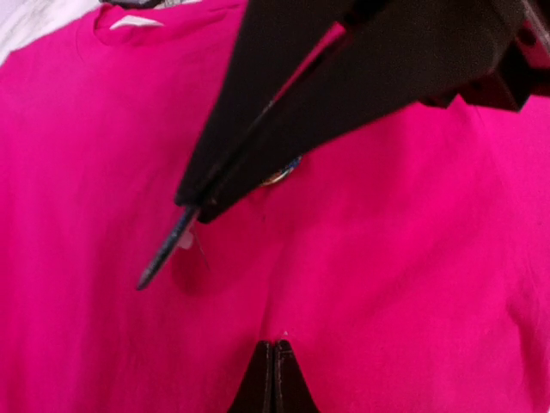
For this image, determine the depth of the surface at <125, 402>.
About 9.0 cm from the camera.
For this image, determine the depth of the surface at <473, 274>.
About 9.5 cm from the camera.
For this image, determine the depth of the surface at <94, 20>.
About 18.8 cm from the camera.
